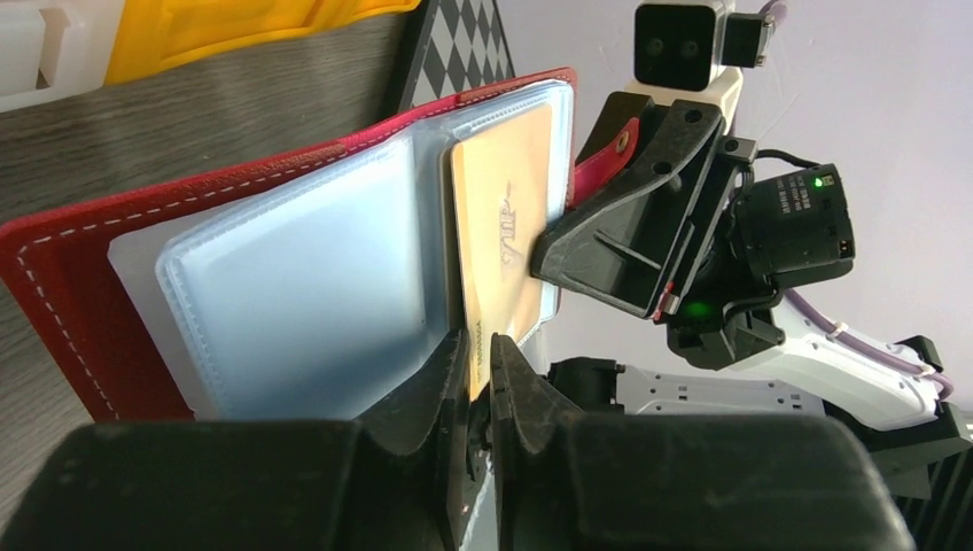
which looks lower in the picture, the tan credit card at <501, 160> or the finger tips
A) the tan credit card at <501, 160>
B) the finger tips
B

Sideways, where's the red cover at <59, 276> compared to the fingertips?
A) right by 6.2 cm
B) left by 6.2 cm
B

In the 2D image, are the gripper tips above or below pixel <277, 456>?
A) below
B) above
B

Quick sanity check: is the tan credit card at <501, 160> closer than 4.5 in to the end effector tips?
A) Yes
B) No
A

